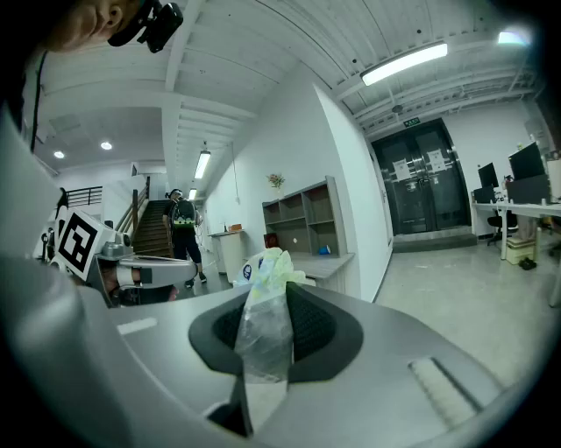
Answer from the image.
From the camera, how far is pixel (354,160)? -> 1.20 m
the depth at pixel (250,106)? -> 1.60 m
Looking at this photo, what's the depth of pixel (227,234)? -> 1.79 m
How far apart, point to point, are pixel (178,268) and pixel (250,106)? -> 2.33 m
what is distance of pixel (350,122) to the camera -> 1.58 m
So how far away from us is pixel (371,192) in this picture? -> 1.45 m
